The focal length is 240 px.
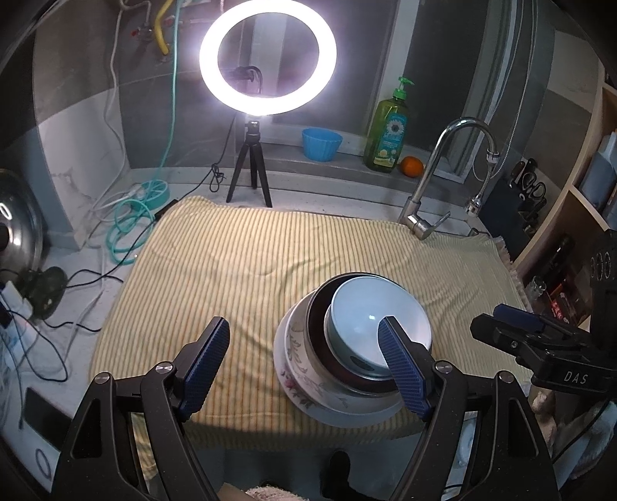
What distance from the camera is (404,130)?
524 mm

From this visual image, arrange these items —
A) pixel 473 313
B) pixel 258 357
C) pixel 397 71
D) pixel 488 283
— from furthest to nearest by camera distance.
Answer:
pixel 397 71 > pixel 488 283 > pixel 473 313 > pixel 258 357

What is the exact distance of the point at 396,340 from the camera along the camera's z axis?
3.73 inches

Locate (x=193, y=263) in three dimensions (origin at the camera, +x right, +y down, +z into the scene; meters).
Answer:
(-0.190, 0.013, 0.374)

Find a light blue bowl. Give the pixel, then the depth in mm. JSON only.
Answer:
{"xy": [370, 308], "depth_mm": 224}

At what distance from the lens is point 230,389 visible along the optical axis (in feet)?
0.829

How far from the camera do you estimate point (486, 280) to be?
17.67 inches

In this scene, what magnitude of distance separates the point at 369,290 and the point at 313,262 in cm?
18.5

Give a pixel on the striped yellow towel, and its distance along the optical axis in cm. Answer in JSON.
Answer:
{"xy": [239, 262], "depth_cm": 39.2}

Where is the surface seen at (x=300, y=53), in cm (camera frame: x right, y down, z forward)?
(-1.1, -54.6, 46.7)

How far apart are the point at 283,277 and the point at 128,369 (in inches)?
11.14

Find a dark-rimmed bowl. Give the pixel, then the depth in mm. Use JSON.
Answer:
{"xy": [320, 339], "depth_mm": 215}

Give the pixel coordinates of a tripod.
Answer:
[255, 168]

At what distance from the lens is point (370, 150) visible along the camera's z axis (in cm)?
60.2

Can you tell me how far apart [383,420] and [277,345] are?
165 mm

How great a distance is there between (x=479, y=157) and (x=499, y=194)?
15.6 cm

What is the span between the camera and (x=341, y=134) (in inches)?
25.59

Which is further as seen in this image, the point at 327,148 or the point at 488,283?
the point at 327,148

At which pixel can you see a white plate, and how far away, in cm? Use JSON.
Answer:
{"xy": [309, 401], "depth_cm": 23.4}

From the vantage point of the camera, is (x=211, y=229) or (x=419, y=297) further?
(x=211, y=229)

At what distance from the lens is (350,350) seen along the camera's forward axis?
180 mm

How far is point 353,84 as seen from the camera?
54.1cm
